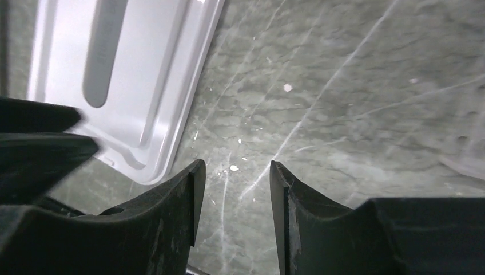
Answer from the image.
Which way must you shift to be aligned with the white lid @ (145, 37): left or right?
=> Left.
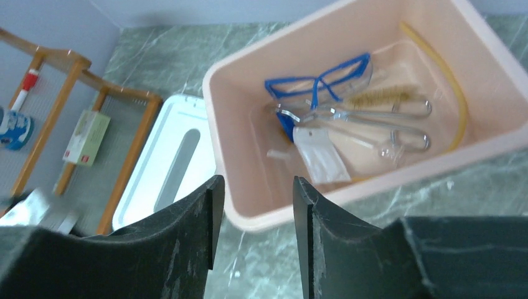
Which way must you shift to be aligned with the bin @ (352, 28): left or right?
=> Right.
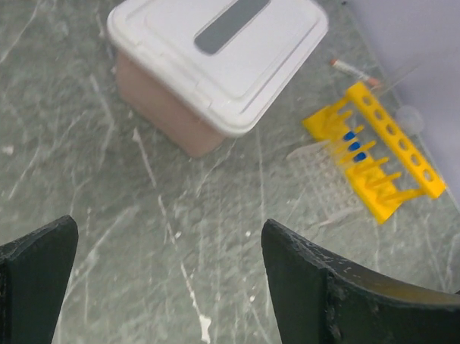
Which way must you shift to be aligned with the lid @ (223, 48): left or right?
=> Right.
